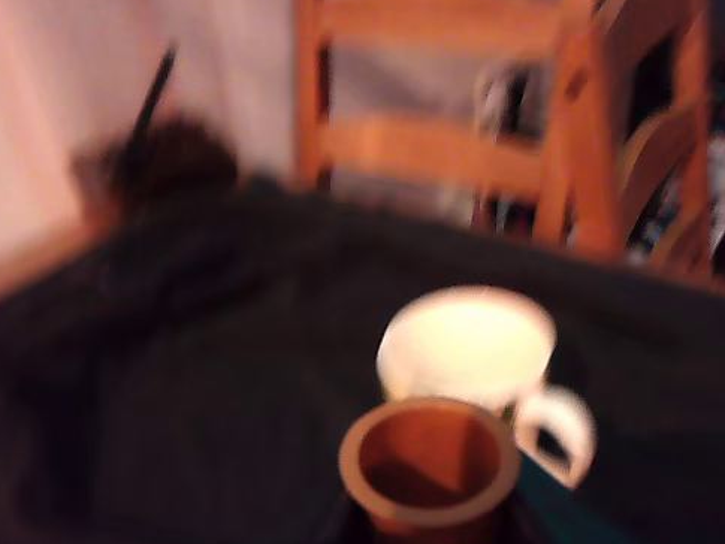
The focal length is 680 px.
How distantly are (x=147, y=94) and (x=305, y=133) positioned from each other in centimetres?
23.2

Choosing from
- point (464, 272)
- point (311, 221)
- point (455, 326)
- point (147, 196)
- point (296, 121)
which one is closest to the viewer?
point (455, 326)

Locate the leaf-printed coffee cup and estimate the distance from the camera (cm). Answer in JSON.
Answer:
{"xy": [474, 350], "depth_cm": 36.7}

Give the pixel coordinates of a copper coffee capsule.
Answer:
[429,499]

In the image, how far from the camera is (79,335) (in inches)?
21.01

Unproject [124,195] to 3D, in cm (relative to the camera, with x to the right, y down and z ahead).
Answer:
(-27.0, -8.7, 79.4)

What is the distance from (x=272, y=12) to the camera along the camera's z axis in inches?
36.34

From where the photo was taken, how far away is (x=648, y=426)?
38.8 centimetres

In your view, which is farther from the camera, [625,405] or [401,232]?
[401,232]

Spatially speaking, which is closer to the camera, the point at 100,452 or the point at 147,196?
the point at 100,452

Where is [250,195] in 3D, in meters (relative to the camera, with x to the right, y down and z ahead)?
(-0.122, -0.084, 0.755)

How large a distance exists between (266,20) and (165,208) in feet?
1.072

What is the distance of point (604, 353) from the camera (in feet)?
1.485

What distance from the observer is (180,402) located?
0.454 metres

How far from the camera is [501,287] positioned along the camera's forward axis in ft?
1.763

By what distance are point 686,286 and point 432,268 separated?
0.200 meters

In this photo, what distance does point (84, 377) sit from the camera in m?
0.488

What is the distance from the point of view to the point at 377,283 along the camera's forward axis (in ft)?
1.850

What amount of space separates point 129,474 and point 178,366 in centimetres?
10.3
